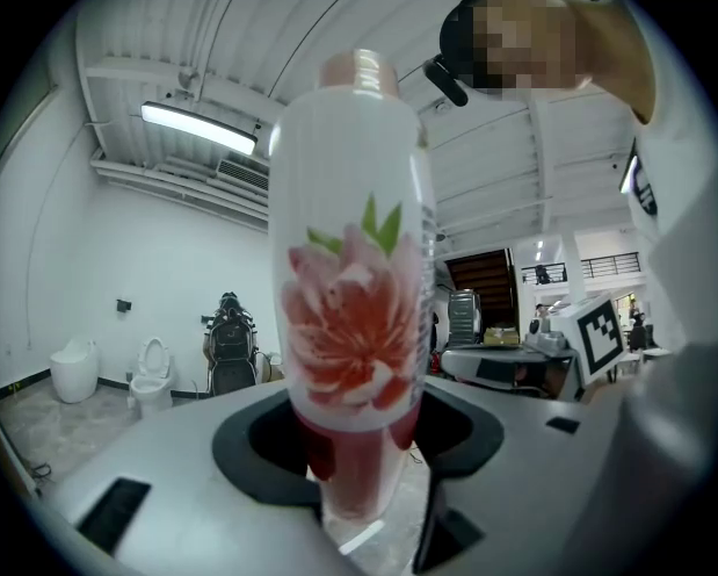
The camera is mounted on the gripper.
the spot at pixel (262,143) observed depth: 1.48 m
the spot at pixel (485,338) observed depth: 2.64 m
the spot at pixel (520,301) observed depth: 2.59 m
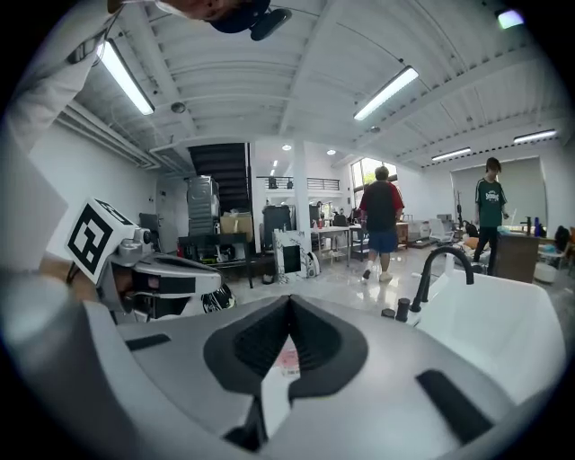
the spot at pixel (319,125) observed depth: 2.54 m
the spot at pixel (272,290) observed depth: 2.00 m
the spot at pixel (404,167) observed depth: 3.93 m
